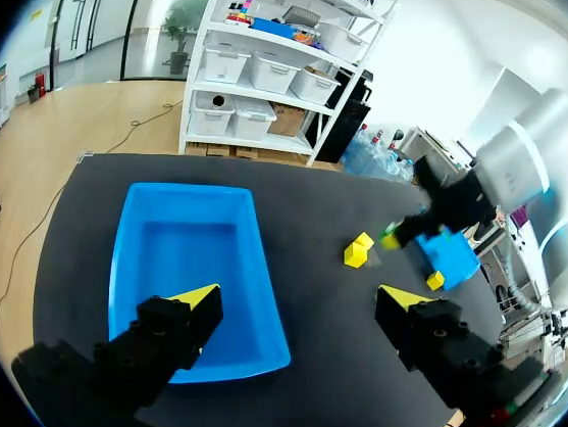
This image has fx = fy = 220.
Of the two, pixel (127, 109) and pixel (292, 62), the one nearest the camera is pixel (292, 62).
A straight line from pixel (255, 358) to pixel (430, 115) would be 124.5 in long.
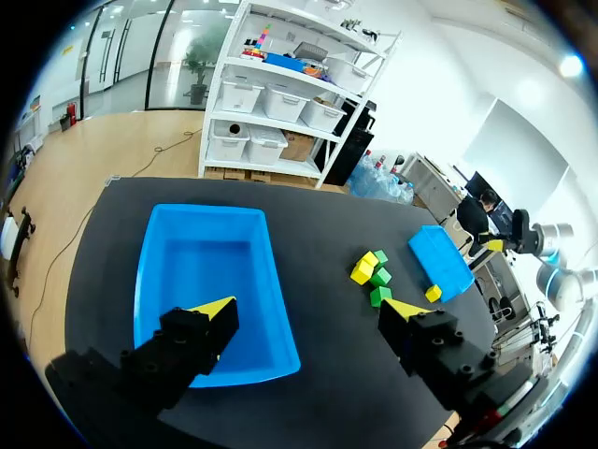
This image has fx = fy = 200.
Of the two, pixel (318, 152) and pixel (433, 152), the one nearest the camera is pixel (318, 152).
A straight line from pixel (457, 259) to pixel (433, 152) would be 108.7 in long.
